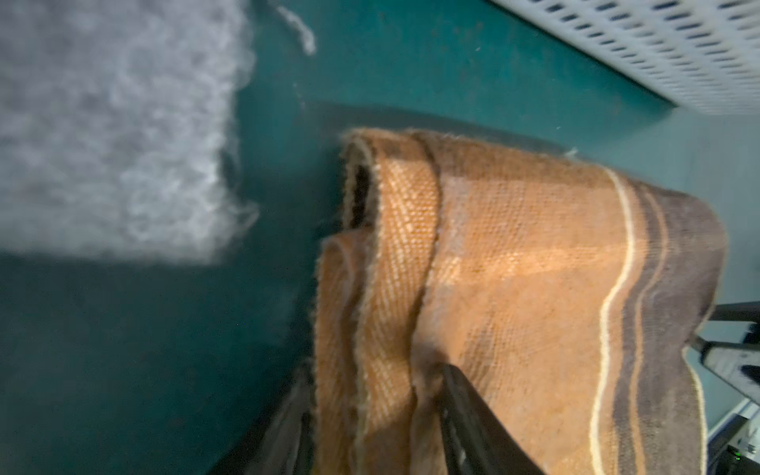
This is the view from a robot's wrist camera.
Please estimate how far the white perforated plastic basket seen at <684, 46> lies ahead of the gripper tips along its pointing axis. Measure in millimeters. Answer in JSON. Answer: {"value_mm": 77}
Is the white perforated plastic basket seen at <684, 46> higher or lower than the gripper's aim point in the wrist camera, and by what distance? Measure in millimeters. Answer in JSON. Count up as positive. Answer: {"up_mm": 104}
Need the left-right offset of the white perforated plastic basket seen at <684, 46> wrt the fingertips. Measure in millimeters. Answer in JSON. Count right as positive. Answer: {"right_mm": 136}
